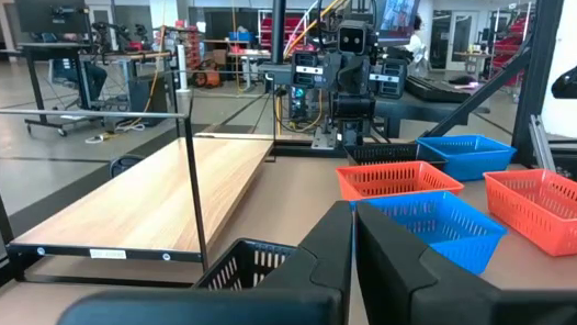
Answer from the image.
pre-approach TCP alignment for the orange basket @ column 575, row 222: right: 30 cm and down: 17 cm
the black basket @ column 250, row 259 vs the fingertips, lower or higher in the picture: lower
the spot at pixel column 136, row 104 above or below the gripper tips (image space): above
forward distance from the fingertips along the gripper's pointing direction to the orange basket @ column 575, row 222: 28 cm
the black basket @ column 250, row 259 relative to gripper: left: 8 cm, down: 16 cm and forward: 20 cm
